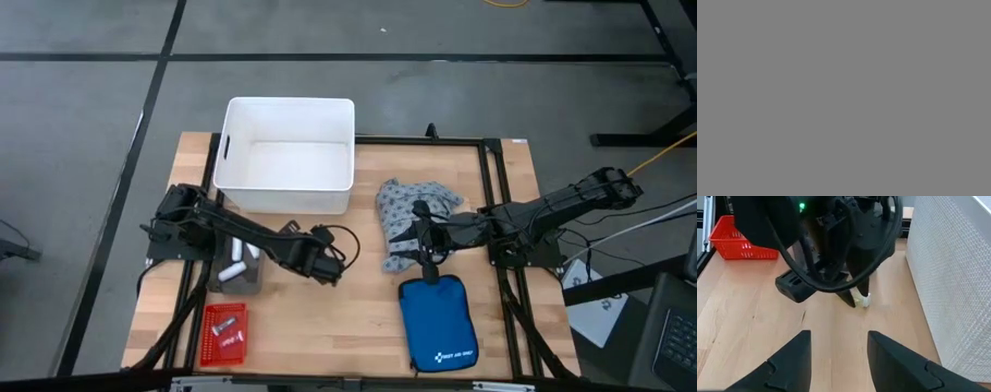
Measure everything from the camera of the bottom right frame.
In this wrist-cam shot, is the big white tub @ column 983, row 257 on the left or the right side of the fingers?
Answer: right
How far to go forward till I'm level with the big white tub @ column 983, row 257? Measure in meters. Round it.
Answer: about 0.15 meters
